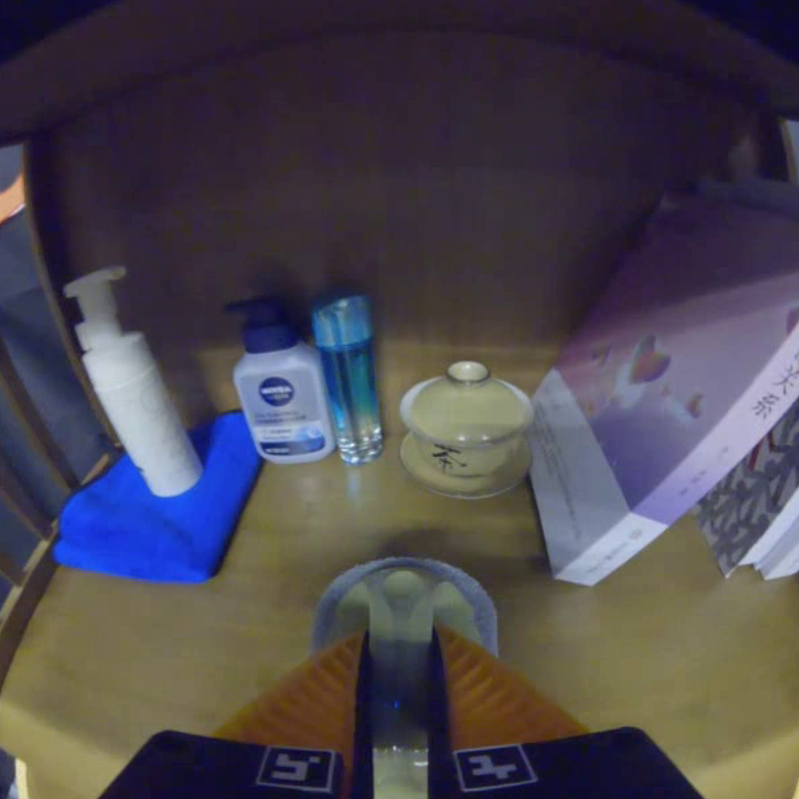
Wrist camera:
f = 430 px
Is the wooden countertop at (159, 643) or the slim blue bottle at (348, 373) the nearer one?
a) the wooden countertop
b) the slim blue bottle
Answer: a)
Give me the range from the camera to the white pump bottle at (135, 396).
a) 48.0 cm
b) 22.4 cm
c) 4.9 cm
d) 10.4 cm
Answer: b)
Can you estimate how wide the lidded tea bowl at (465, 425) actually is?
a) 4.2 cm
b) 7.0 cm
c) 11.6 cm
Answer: b)
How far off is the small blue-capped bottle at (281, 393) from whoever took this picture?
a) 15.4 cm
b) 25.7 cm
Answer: b)
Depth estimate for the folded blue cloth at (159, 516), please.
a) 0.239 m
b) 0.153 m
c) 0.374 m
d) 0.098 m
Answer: a)
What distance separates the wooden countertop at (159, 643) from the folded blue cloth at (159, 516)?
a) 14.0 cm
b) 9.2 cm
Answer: b)
